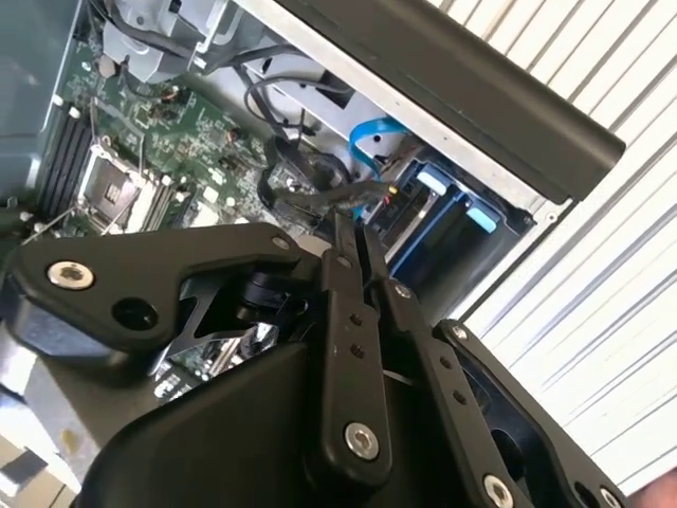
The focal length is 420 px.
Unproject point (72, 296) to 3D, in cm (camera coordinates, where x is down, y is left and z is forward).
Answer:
(0.7, 4.2, 6.6)

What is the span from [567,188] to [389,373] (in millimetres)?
140

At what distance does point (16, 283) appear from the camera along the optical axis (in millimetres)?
64

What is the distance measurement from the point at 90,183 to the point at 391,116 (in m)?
0.376

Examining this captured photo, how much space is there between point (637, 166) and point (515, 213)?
0.627ft

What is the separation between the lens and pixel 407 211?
0.231 metres

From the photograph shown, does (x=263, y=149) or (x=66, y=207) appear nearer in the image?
(x=263, y=149)

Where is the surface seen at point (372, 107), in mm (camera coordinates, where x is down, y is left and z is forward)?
(-92, -23, 267)

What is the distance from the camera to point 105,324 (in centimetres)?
6.5

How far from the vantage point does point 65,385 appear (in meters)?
0.064

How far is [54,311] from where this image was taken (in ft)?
0.208

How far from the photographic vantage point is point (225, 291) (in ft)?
0.350

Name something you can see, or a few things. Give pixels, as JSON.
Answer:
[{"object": "thin blue wire", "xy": [355, 139]}]

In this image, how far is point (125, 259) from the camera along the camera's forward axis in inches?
3.12

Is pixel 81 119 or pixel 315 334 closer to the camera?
pixel 315 334

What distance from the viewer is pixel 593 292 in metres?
0.361

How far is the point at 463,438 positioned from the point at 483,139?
0.498 feet

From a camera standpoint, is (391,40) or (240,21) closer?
(391,40)
